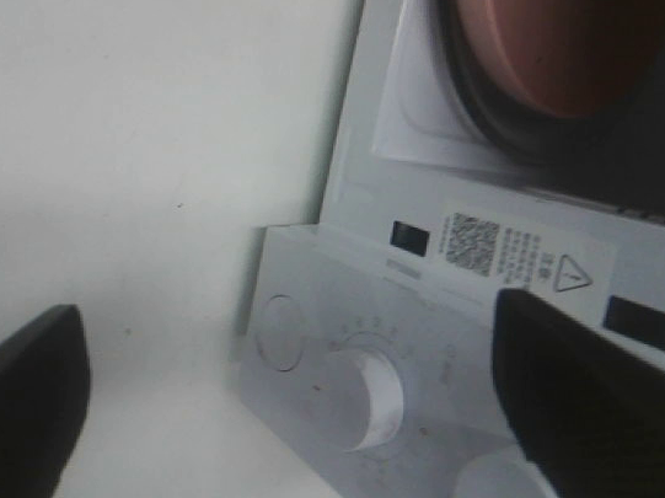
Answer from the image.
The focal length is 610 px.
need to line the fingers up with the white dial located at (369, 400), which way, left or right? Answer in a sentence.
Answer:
To line up with the white dial located at (369, 400), the gripper must shift right.
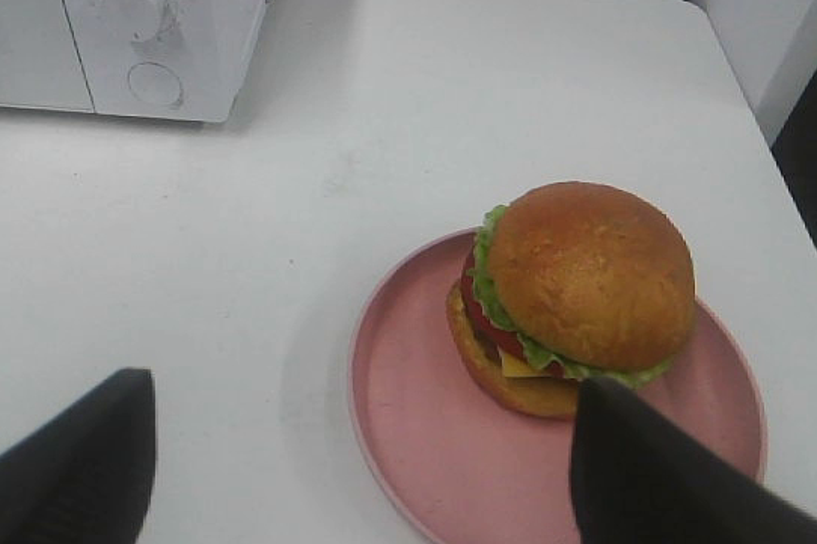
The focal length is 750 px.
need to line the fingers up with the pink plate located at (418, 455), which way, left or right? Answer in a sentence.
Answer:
To line up with the pink plate located at (418, 455), the gripper must shift right.
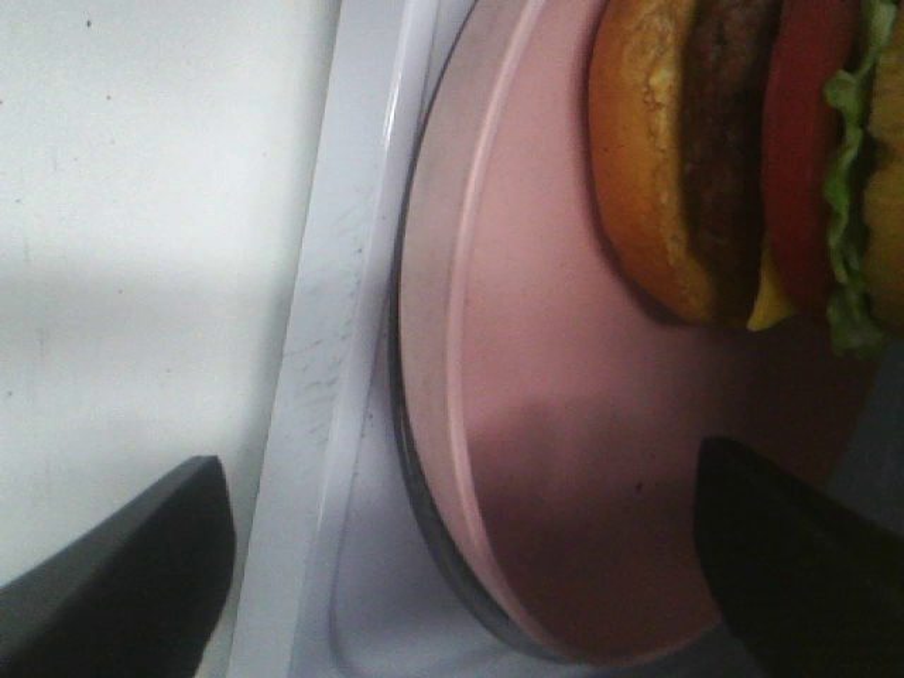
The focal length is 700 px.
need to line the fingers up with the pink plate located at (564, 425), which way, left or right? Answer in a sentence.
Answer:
To line up with the pink plate located at (564, 425), the gripper must shift right.
